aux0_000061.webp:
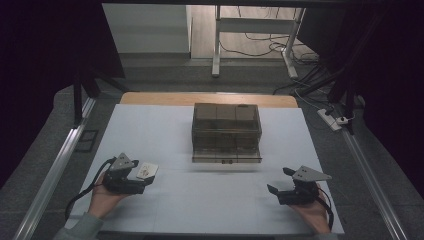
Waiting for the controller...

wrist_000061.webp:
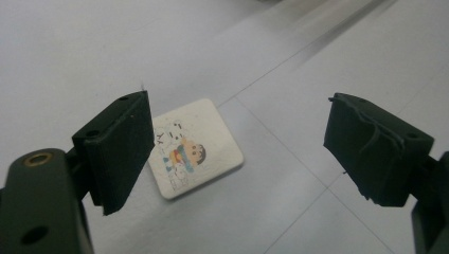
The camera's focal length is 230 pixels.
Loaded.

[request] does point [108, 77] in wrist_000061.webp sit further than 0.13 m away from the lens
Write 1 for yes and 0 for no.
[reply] 1
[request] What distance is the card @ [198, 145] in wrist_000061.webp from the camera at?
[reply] 0.153 m
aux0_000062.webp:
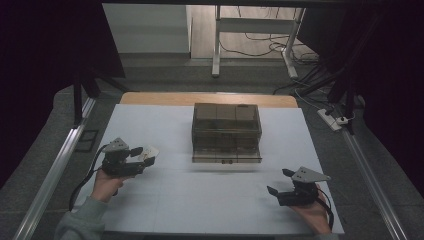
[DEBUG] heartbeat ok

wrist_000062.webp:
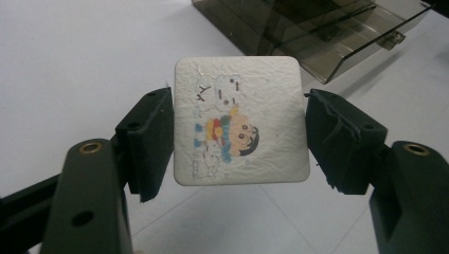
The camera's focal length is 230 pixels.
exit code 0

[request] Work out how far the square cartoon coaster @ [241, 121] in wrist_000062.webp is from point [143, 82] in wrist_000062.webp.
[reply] 0.157 m
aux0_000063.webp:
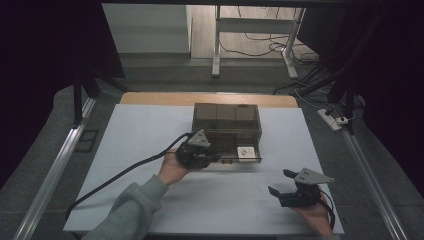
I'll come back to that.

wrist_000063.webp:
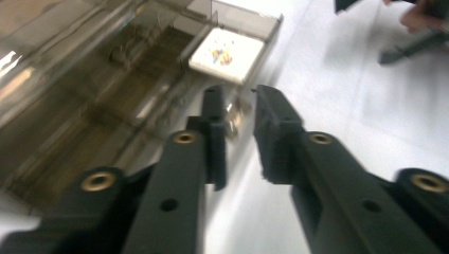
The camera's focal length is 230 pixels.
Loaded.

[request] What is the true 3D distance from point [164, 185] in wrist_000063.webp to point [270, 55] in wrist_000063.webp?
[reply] 0.257 m
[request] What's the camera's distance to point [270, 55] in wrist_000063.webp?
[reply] 0.284 m
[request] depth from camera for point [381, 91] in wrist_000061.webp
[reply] 0.182 m
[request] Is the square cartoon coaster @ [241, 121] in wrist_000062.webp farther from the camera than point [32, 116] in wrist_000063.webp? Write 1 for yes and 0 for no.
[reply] 0
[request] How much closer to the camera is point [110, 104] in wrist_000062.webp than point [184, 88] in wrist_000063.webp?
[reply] 0.052 m
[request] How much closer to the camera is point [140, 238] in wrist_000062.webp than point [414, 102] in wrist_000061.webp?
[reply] 0.033 m
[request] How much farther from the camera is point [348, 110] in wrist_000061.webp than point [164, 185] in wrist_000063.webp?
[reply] 0.026 m
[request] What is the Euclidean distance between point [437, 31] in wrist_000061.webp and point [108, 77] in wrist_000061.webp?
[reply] 0.301 m
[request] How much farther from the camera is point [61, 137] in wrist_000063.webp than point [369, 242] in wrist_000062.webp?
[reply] 0.047 m
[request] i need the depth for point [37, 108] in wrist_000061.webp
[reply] 0.168 m
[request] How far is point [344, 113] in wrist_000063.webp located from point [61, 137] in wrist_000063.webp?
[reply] 0.286 m
